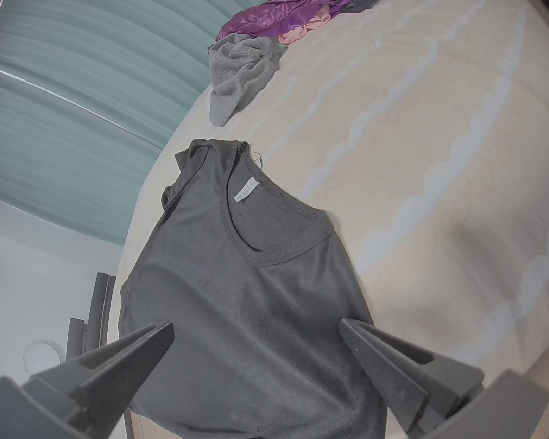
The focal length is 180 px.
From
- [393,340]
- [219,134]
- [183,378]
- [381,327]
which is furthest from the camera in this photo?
[219,134]

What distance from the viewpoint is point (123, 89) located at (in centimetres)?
95.3

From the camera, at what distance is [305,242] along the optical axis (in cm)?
12.7

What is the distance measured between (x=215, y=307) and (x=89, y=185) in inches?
87.80

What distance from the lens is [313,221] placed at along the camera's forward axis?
0.135 metres

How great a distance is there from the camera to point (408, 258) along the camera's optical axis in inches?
3.42

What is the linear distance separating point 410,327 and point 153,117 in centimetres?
182.5

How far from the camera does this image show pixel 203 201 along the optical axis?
0.266 meters

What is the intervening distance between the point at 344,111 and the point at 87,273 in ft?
8.991

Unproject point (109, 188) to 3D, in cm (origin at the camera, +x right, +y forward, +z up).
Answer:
(-172.0, 145.7, 36.7)

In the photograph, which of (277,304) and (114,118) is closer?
(277,304)

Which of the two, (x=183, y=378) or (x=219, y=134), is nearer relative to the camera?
(x=183, y=378)

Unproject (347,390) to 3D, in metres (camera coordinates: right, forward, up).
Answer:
(0.042, 0.070, -0.089)

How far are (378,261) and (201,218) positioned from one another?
0.226m

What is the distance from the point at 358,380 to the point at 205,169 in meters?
0.343

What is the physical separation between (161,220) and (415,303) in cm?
44.8

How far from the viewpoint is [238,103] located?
0.311 metres

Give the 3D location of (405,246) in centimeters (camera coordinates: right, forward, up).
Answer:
(7.3, 9.0, -1.3)

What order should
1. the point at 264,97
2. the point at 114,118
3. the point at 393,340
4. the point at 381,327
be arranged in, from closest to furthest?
the point at 393,340, the point at 381,327, the point at 264,97, the point at 114,118

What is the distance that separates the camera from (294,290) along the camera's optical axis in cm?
11.8

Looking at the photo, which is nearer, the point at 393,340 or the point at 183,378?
the point at 393,340

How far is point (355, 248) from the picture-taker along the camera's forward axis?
10.9 cm

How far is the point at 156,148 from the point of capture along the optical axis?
4.663 ft
